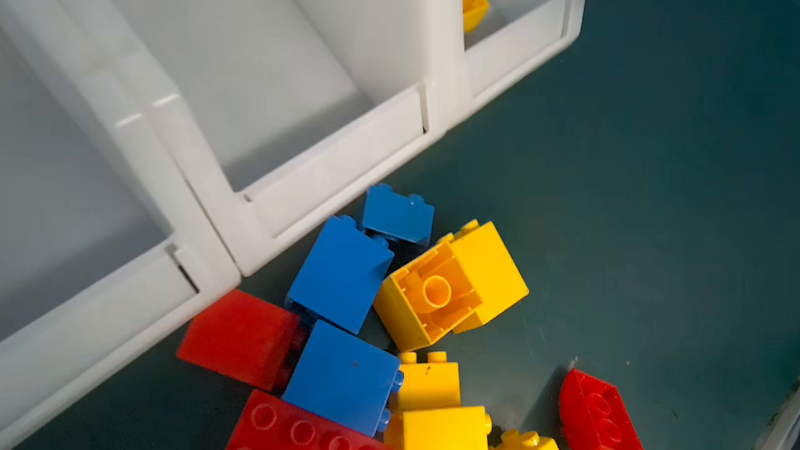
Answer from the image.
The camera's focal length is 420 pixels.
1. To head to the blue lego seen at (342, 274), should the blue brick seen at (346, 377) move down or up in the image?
Up.
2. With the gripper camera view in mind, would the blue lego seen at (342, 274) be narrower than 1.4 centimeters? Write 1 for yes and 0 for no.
0
